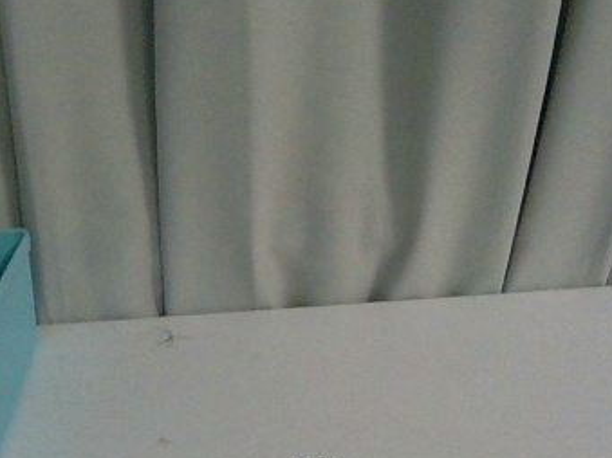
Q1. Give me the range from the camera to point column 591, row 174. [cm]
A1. Roughly 65.0 centimetres

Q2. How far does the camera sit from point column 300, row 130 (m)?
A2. Roughly 0.601 metres

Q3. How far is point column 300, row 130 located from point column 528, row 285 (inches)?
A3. Roughly 10.9 inches

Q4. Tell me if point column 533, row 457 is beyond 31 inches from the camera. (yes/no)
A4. No

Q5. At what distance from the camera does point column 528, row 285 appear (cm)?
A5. Roughly 70.9 centimetres

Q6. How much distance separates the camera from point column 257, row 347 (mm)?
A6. Roughly 612 millimetres

